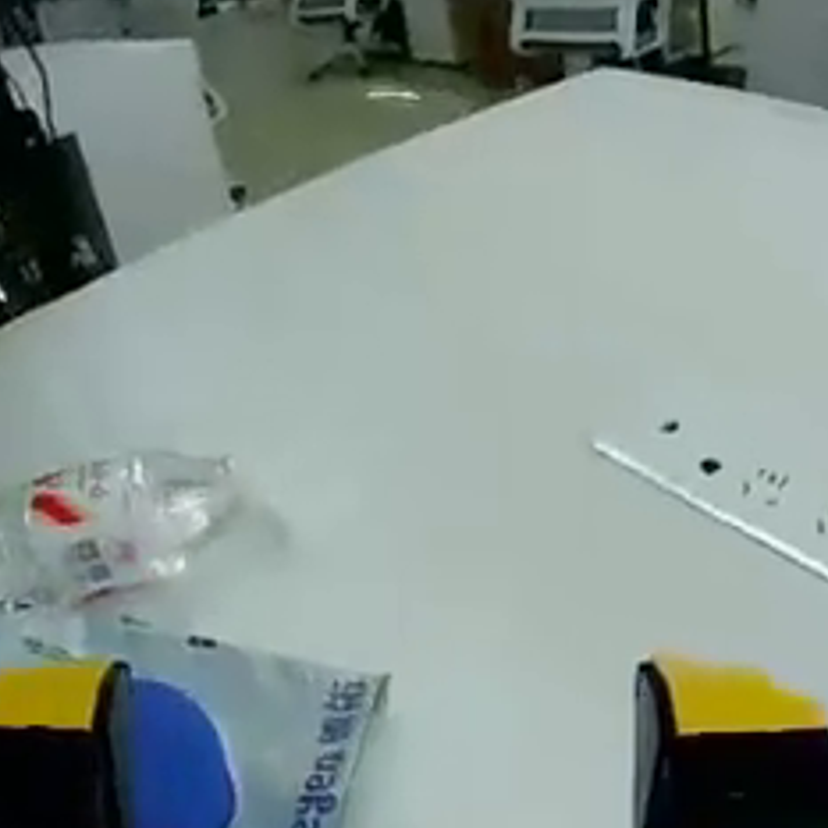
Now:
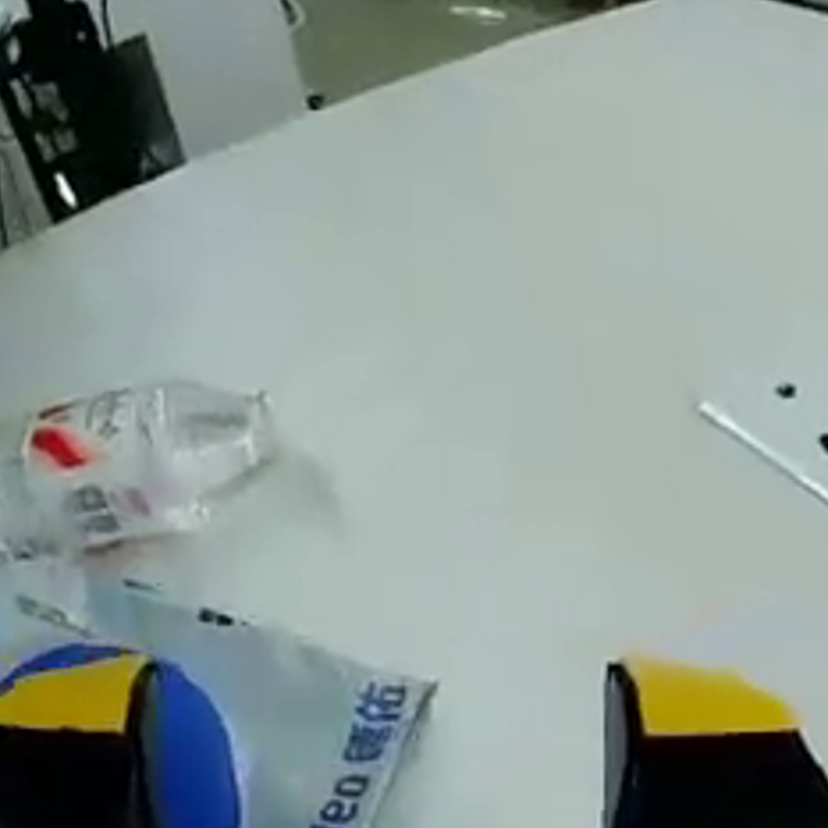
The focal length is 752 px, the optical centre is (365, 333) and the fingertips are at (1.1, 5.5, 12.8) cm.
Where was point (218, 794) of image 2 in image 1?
[213, 785]
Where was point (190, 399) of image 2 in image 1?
[165, 466]
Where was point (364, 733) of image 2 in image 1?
[333, 722]
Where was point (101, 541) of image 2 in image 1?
[95, 589]
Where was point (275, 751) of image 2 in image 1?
[261, 744]
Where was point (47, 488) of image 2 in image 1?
[49, 543]
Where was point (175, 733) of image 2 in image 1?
[175, 738]
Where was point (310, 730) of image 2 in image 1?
[289, 726]
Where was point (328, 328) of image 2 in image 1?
[276, 402]
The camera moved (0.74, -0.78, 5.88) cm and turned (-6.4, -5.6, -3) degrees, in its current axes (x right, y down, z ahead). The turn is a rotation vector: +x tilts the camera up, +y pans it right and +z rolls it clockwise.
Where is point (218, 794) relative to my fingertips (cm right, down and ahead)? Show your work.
In image 1: (213, 785)
Lens distortion: large, but it mostly cancels out here
Corrected for the turn = (213, 785) rotated by (6.4, 5.6, 3) degrees = (275, 666)
Parallax in y = 666 - 794 = -128 px
Pixels from centre = 666 - 333 = 333 px
Depth = (focal length × move down - pixels from centre × move ahead) / parallax = (752 × (-0.78) - 333 × 5.88) / (-128) = (-586.56 - 1958.04) / (-128) = -2544.6 / (-128) = 19.9 cm
Right of the camera ≈ -4.6 cm
Down from the camera ≈ 14.4 cm
From the fingertips = (right, down, depth) - fingertips = (-4.6, 14.4, 19.9) - (1.1, 5.5, 12.8) = (-5.7, 8.9, 7.1) cm
Between the fingers? no
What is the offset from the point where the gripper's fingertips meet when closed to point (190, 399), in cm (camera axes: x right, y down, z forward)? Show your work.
In image 1: (165, 466)
Lens distortion: too large to triangulate
Estimated depth ≈ 28.5 cm
Right of the camera ≈ -6.8 cm
Down from the camera ≈ 2.6 cm
From the fingertips = (right, down, depth) - fingertips = (-6.8, 2.6, 28.5) - (1.1, 5.5, 12.8) = (-7.9, -2.9, 15.7) cm
Between the fingers? no
